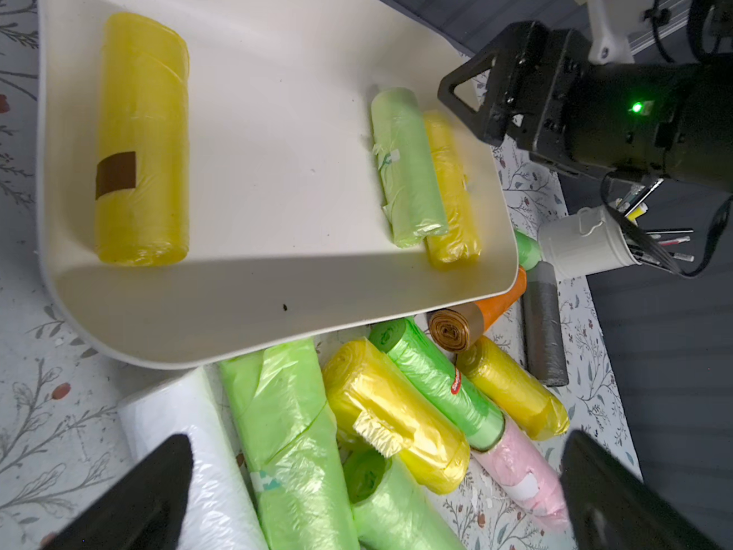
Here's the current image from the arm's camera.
[request] Wiping the photo from its left edge toward its right edge, which gets reached sooner, the white roll near 220,541 or the pink roll near 517,465?
[reply] the white roll
[request] If the image centre were the origin and the x-axis pointed right, would the whole grey roll near 543,333's x value be negative or positive?
[reply] positive
[request] In a depth image where larger numbers mean farther from the camera, which would have the larger value, the pink roll near 517,465 or the white roll near 220,541?
[reply] the pink roll
[request] To remove the pink roll near 517,465 from the shot by discarding one half, right or left, which half goes?
[reply] right
[request] Were the whole grey roll near 543,333 and the white roll near 220,541 swapped, would the camera then see the white roll near 220,541 to the left or right of the whole grey roll near 543,333?
[reply] right
[request] Does the pink roll near 517,465 fail to be nearer the lens than the white roll near 220,541?
[reply] yes
